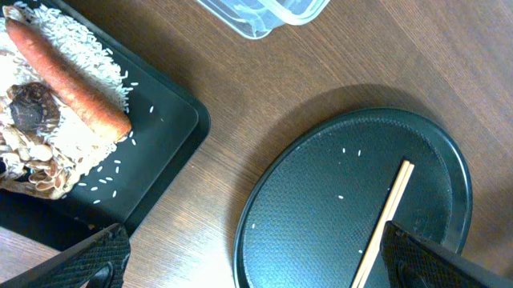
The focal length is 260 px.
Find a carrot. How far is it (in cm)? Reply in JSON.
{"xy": [104, 118], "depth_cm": 22.7}
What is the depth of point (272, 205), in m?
0.324
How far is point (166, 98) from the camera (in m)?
0.267
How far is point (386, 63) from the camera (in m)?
0.326
